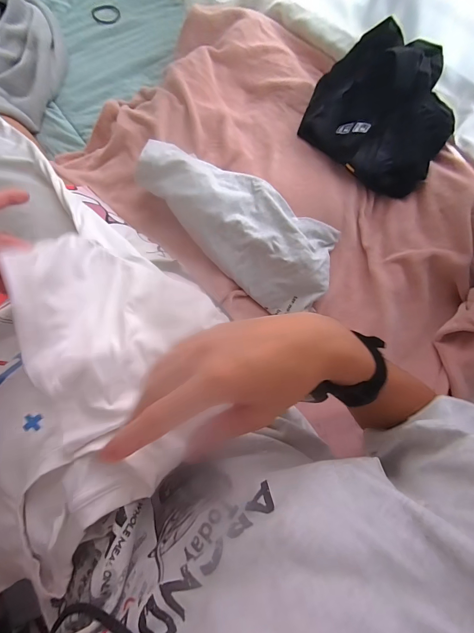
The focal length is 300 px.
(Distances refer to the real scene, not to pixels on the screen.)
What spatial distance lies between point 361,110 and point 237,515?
2.120 ft

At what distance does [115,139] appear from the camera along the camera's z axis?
510 mm

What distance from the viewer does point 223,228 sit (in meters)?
0.461

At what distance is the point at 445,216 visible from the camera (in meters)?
0.494

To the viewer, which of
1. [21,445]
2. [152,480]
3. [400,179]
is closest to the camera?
[152,480]

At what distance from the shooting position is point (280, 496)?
204 millimetres

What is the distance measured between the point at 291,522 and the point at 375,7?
83.5 cm

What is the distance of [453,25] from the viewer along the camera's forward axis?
53.6 centimetres

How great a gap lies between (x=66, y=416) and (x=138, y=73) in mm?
739

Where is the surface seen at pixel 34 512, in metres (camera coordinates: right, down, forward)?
(-0.185, 0.180, 0.278)

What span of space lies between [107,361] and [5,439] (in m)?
0.117

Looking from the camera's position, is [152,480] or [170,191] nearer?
[152,480]

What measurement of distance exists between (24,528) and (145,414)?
8.05 inches

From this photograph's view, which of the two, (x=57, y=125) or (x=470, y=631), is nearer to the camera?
(x=470, y=631)

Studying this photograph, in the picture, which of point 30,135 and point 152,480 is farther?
point 30,135

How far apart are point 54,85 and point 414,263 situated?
2.618 feet

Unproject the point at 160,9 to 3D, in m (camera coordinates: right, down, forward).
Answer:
(-0.180, -0.725, 0.723)

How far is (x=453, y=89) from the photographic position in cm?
55.6

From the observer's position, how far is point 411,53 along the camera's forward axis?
0.478 m

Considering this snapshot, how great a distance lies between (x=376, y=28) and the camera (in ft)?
1.837

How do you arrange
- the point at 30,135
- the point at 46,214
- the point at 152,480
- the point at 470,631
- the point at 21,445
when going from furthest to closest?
the point at 30,135 → the point at 46,214 → the point at 21,445 → the point at 152,480 → the point at 470,631

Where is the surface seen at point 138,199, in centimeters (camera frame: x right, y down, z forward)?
(-16.2, -19.2, 50.0)

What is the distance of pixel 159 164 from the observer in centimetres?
43.8
